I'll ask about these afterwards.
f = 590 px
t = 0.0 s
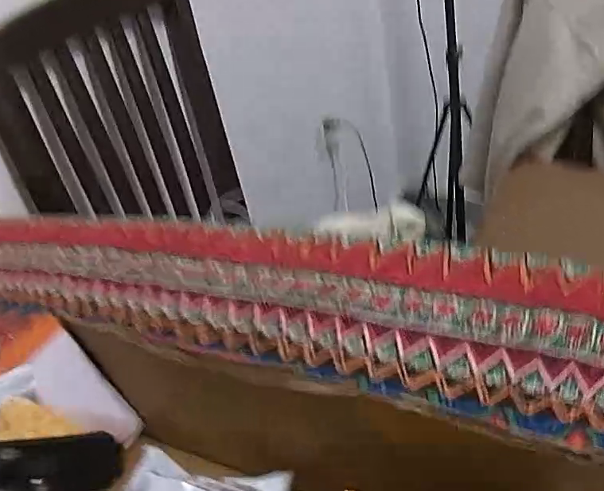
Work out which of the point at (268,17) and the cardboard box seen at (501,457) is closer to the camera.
the cardboard box seen at (501,457)
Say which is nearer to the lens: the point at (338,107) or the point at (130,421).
That would be the point at (130,421).
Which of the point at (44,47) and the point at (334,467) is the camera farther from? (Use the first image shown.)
My answer is the point at (44,47).
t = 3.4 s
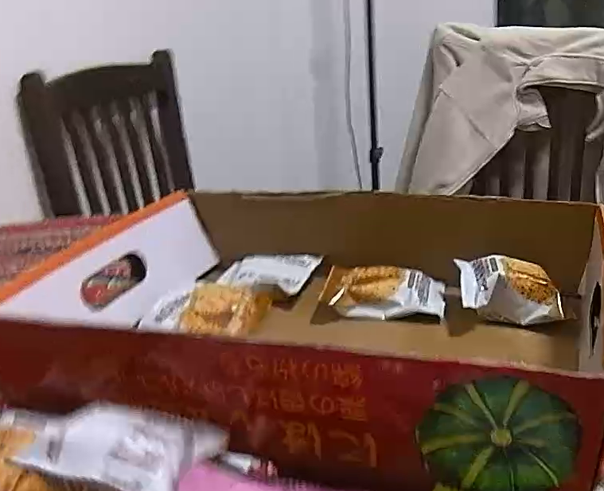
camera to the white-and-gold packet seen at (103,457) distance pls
It's about 7.0 inches away.
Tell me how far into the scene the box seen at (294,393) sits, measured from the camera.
The camera is 8.6 inches from the box seen at (294,393).
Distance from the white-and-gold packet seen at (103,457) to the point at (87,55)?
40.7 inches or so.
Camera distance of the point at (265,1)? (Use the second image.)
The camera is 64.4 inches from the point at (265,1).
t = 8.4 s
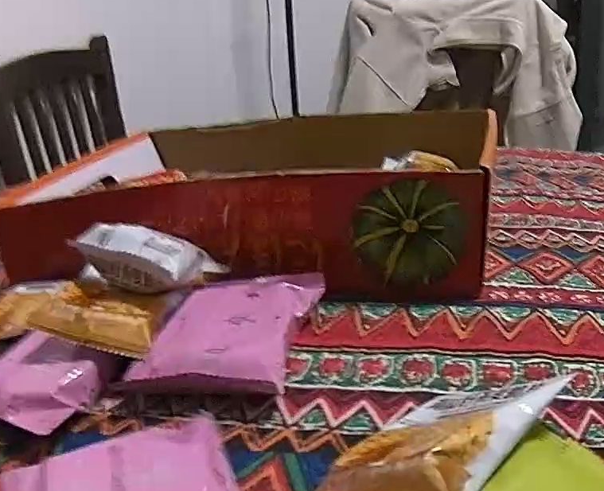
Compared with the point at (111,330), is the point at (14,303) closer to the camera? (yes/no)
No.
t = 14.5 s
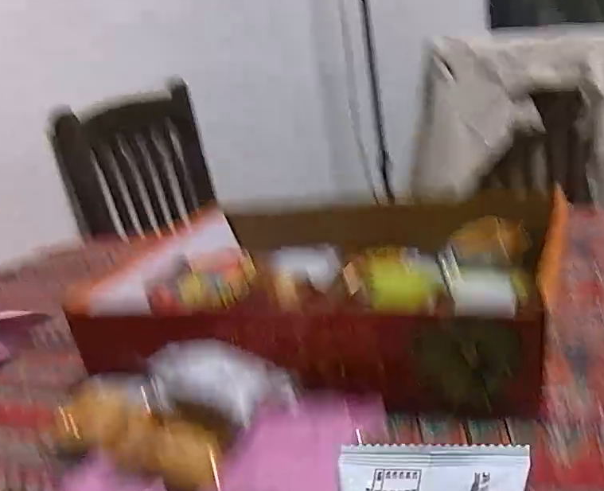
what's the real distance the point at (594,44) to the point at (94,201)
Looks like 40.6 inches.
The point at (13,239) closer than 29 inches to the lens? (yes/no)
No.
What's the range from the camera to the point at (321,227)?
21.7 inches, roughly.
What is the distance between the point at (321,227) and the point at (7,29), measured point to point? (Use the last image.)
Straight line: 30.6 inches.
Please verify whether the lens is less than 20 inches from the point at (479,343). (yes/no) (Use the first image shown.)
Yes.
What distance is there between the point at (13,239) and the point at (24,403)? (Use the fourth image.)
roughly 23.6 inches
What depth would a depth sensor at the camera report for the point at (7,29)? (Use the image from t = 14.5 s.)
36.4 inches or so.
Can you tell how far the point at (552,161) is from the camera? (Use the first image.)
Its depth is about 35.7 inches.
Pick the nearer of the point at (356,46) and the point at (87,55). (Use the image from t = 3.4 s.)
The point at (87,55) is in front.
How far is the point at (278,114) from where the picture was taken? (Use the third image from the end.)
Estimated at 69.7 inches.
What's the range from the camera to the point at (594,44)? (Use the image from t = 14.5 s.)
It's about 43.2 inches away.
